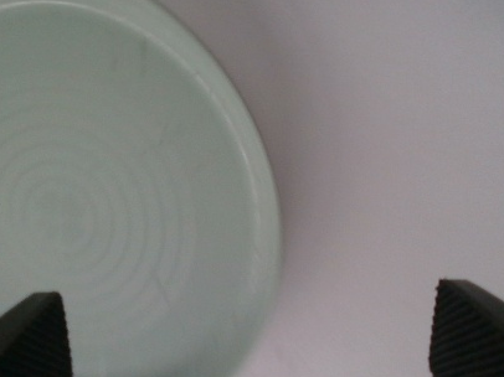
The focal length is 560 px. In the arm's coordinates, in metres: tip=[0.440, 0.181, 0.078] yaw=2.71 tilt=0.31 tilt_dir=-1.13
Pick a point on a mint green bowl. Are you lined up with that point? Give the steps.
Mint green bowl: pixel (52, 168)
Where the gripper would land: (302, 257)
Error right in the picture ≈ -0.093 m
Error up in the picture ≈ 0.031 m
Picture right, in the arm's axes = (cos(yaw), sin(yaw)) = (cos(2.71), sin(2.71)) = (-0.908, 0.418)
Picture up, in the arm's axes = (-sin(yaw), cos(yaw)) = (-0.418, -0.908)
Move = error right × picture right + error up × picture up = -0.093 × (-0.908, 0.418) + 0.031 × (-0.418, -0.908) = (0.071, -0.067) m
Target = tip + move = (0.440, 0.181) + (0.071, -0.067) = (0.511, 0.114) m
Length of the move = √(0.071² + (-0.067)²) = 0.098 m
Lined up (within 0.02 m)? 0.098 ≥ 0.02, so no
